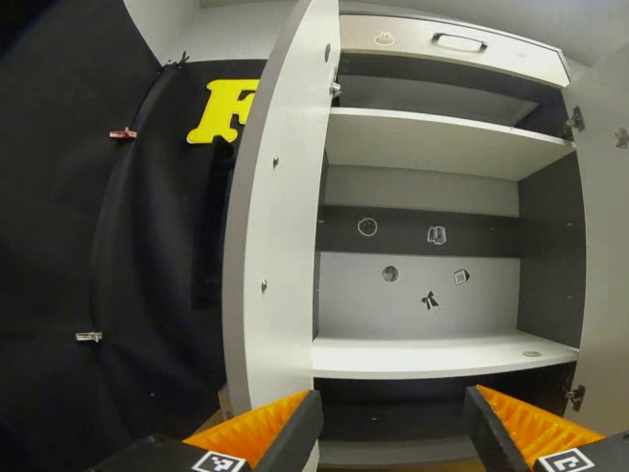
Operator: Which of point (370, 150) or point (445, 433) is the shorter distance from the camera?
Robot: Point (445, 433)
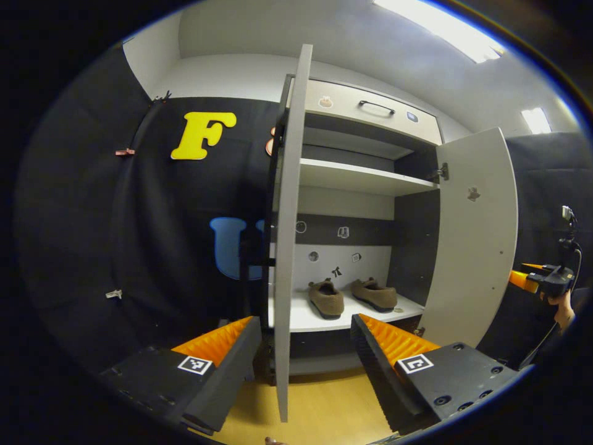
Operator: Which of point (411, 212) or point (317, 96) is the shorter distance from the camera?
Robot: Point (317, 96)
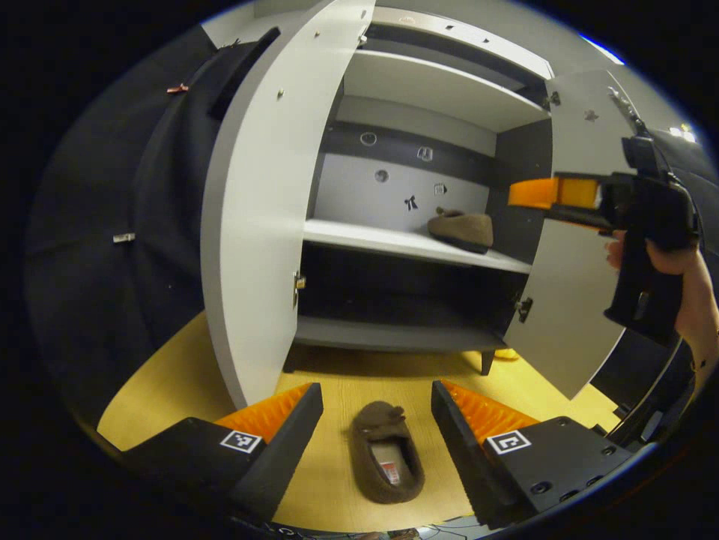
Operator: Which of point (563, 264) or point (517, 238) is the shorter distance from the camera?
Robot: Point (563, 264)
